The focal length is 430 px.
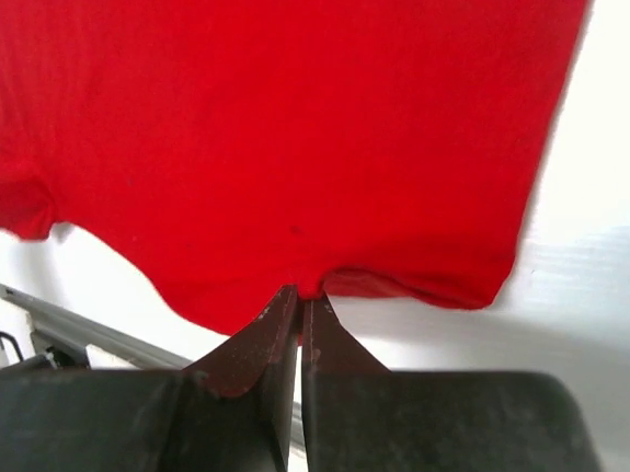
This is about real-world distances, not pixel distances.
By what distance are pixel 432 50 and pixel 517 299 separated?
0.102 m

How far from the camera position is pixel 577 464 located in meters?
0.030

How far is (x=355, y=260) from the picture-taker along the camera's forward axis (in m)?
0.209

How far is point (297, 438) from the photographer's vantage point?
0.275m

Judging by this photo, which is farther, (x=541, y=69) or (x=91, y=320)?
(x=91, y=320)

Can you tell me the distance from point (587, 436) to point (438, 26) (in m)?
0.158

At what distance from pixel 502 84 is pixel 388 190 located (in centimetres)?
6.1

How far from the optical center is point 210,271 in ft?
0.970

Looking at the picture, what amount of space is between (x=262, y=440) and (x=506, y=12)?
0.151 metres

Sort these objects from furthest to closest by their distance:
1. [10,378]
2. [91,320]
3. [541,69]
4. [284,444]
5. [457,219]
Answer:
[91,320] → [457,219] → [541,69] → [284,444] → [10,378]

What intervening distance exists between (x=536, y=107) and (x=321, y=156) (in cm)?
9.7

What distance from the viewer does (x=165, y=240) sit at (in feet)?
1.049

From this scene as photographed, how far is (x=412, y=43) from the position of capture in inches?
6.54

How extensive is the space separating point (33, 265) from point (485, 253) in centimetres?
59.5

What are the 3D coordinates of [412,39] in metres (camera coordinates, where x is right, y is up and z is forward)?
(0.037, 0.075, 0.166)

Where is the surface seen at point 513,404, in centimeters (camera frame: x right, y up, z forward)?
(1.6, -1.3, 3.3)

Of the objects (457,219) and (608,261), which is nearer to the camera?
(608,261)

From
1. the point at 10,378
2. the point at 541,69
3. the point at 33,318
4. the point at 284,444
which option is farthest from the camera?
the point at 33,318

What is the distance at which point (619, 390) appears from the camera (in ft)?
0.500

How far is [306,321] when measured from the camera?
11.2cm

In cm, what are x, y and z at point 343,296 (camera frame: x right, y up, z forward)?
(1.5, -3.2, 22.6)

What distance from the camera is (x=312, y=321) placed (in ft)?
0.354
